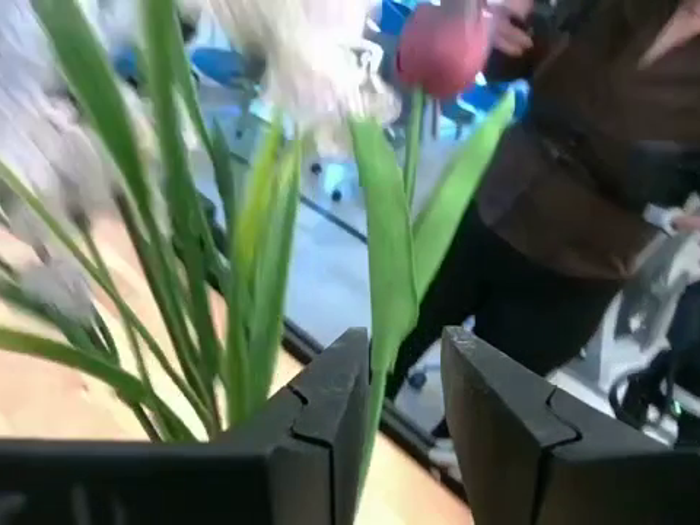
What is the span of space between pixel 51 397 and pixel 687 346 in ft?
1.67

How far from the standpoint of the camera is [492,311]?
0.76 metres

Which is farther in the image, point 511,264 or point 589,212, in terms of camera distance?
point 511,264

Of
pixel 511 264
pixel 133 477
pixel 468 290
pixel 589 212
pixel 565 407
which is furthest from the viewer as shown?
pixel 468 290

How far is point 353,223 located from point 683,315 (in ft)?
7.76

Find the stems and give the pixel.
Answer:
(379, 382)

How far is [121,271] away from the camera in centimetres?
43.4

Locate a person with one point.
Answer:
(581, 161)

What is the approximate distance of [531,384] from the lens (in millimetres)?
75

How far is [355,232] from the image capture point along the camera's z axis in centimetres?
267.5

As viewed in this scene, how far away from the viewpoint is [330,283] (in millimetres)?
2137

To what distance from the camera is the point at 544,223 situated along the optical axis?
649 millimetres

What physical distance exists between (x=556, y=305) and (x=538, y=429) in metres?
0.69

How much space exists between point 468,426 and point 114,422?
29.3 cm

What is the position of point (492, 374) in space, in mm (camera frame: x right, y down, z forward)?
(24, 19, 80)

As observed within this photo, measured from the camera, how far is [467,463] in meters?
0.09

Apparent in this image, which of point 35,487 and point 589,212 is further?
point 589,212

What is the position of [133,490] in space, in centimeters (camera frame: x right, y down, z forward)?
(-1.7, 1.8, 3.6)

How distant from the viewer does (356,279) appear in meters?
2.24
